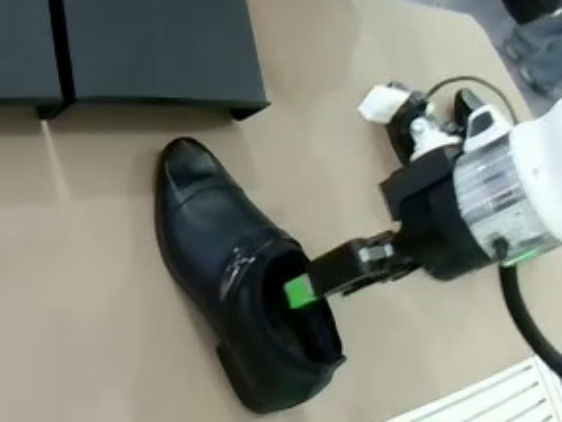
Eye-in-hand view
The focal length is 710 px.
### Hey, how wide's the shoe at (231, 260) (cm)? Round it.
10

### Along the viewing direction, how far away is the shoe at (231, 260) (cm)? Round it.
59

